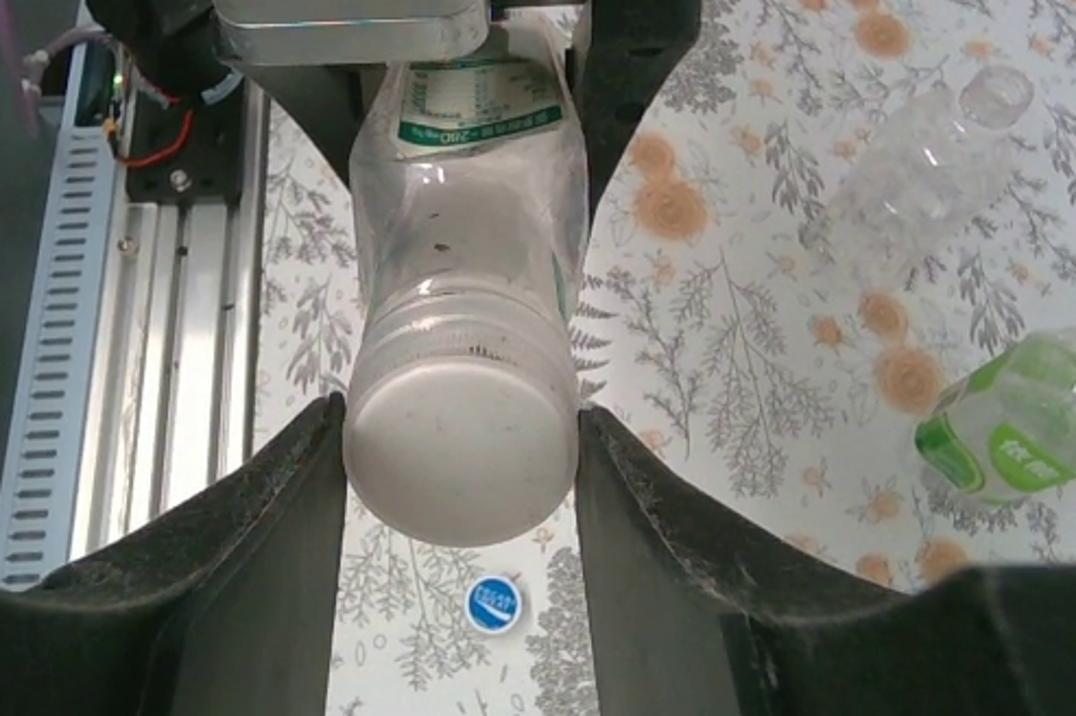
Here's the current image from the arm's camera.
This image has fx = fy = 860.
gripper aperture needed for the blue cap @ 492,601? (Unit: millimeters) 28
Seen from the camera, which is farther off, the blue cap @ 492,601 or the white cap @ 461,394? blue cap
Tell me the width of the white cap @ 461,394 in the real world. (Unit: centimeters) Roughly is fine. 4
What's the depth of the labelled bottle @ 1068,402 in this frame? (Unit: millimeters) 360
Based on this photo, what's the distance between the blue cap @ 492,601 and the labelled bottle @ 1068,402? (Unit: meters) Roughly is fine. 0.27
